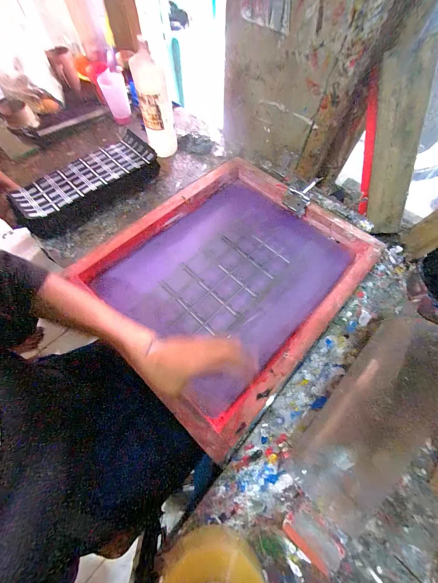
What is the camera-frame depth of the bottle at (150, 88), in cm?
59.5
